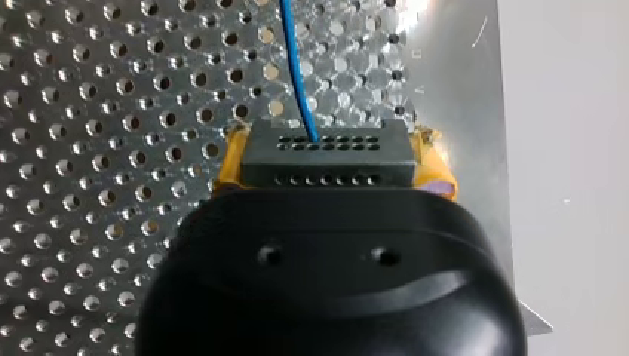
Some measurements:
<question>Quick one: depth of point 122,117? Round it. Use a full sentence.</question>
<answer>In camera coordinates, point 122,117 has a depth of 0.25m.</answer>
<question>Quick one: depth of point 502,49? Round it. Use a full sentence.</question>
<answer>In camera coordinates, point 502,49 has a depth of 0.26m.</answer>
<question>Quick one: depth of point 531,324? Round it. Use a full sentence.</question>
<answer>In camera coordinates, point 531,324 has a depth of 0.30m.</answer>
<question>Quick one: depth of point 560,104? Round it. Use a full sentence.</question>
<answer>In camera coordinates, point 560,104 has a depth of 0.27m.</answer>
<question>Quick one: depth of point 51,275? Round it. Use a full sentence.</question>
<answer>In camera coordinates, point 51,275 has a depth of 0.26m.</answer>
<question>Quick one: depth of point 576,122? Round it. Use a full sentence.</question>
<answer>In camera coordinates, point 576,122 has a depth of 0.27m.</answer>
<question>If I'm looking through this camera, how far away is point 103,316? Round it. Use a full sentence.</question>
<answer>Looking through the camera, point 103,316 is about 0.26m away.</answer>
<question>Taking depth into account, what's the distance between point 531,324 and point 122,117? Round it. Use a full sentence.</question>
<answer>The actual distance between point 531,324 and point 122,117 is close to 0.29m.</answer>
